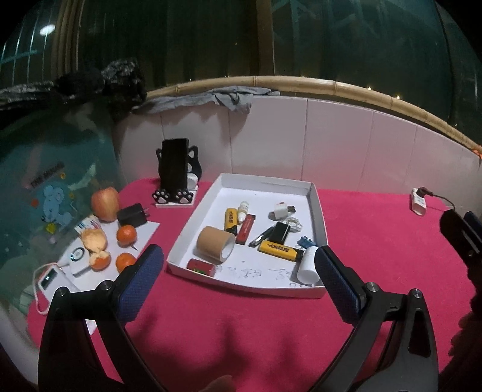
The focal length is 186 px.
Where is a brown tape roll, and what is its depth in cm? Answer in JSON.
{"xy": [216, 247], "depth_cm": 29.0}
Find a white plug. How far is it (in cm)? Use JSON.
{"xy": [280, 210], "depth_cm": 38.2}
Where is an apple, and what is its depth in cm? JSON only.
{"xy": [105, 204], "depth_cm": 35.8}
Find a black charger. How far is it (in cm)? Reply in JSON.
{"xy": [133, 214], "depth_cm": 36.4}
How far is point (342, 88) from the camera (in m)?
0.376
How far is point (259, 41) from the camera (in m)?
0.400
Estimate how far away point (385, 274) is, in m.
0.245
